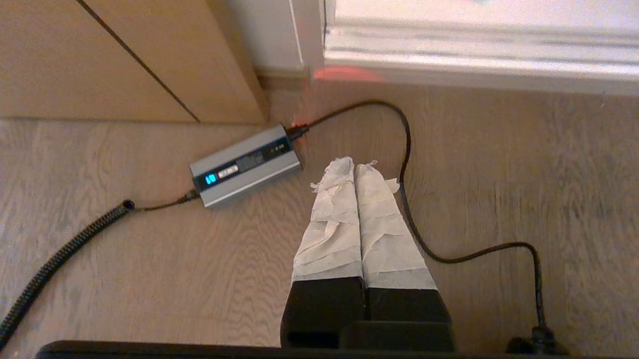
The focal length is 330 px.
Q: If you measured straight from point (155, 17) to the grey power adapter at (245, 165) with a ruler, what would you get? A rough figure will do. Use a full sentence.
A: From point (155, 17) to the grey power adapter at (245, 165) it is 314 mm.
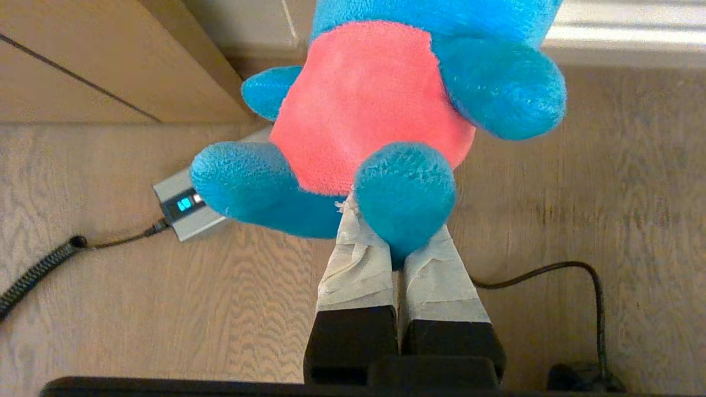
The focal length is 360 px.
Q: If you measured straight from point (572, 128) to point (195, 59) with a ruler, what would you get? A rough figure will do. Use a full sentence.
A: From point (572, 128) to point (195, 59) it is 603 mm.
